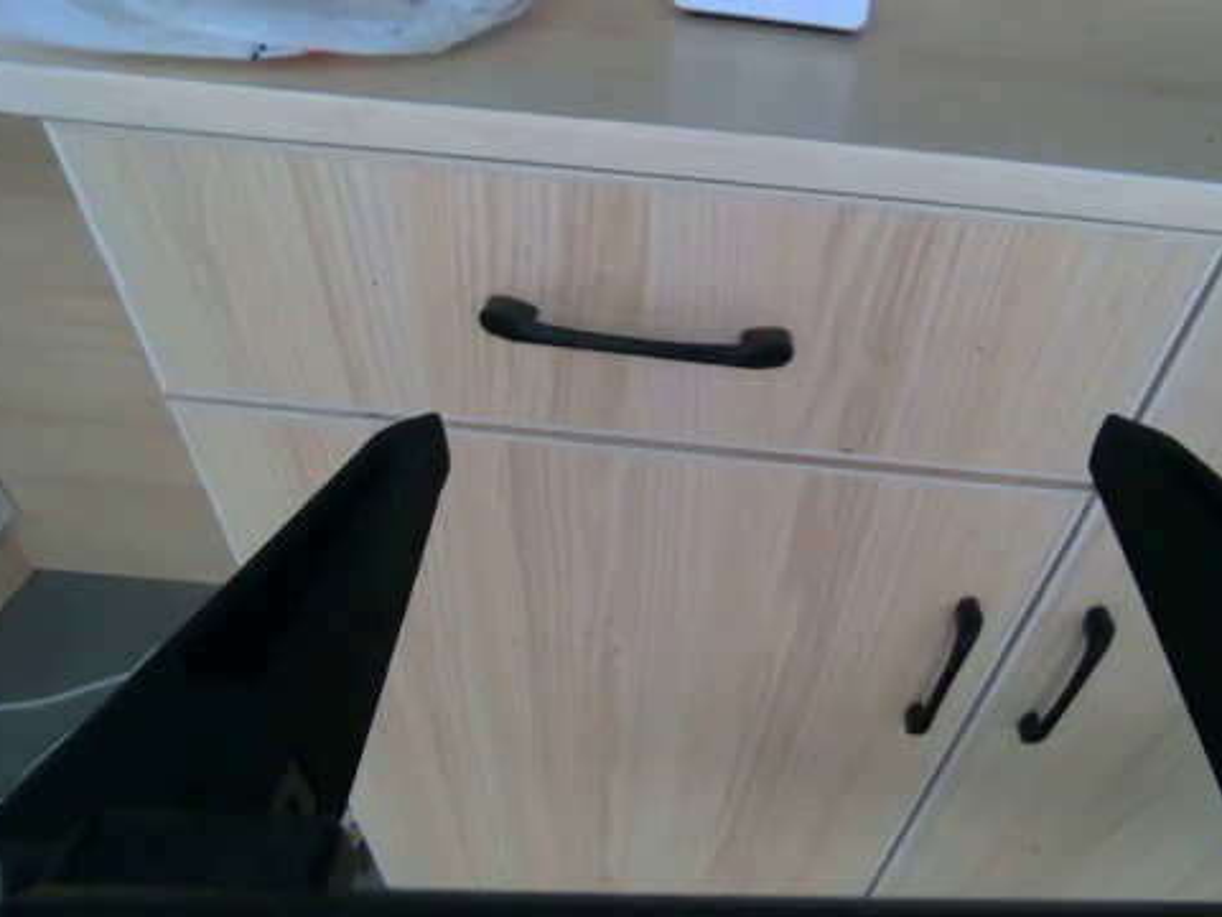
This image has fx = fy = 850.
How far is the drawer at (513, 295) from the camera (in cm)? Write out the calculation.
Actual span ≈ 45.2 cm
Edge pixels: (113, 256), (1159, 360)
Span in the image = sqrt((1159 - 113)^2 + (360 - 256)^2) = 1051 px
Distance = focal length * actual span / span in the image = 850 * 45.2 / 1051 = 36.6 cm
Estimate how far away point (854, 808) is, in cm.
65.5
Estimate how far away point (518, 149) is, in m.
0.315
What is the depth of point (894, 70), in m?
0.380
